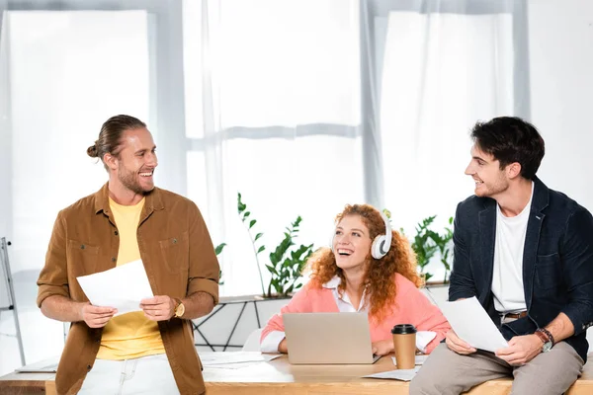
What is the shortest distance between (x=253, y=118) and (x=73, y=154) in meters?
1.09

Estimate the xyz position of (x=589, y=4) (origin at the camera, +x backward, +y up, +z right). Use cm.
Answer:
(-478, 116, 176)

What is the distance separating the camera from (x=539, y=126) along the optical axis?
4797mm

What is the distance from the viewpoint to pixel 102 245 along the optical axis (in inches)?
100

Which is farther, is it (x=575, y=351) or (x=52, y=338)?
(x=52, y=338)

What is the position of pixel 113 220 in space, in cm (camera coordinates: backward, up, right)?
(-257, -8, -59)

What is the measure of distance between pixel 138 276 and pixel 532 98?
331 cm

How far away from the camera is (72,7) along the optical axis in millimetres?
4762

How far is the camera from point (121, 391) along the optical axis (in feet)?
7.93

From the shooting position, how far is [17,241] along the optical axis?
186 inches

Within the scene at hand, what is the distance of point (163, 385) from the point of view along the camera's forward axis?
2.44 metres

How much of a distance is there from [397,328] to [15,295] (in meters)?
2.92

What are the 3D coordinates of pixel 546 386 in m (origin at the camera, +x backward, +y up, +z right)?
(-2.30, -0.55, 0.72)

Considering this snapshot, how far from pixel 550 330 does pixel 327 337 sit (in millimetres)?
721

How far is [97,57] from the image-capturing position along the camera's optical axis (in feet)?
15.6

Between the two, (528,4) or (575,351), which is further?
(528,4)

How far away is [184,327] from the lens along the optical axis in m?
2.51

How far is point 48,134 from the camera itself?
4.73 metres

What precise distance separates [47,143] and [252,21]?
1.42m

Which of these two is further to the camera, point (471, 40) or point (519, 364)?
point (471, 40)

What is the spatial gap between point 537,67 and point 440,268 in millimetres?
1355
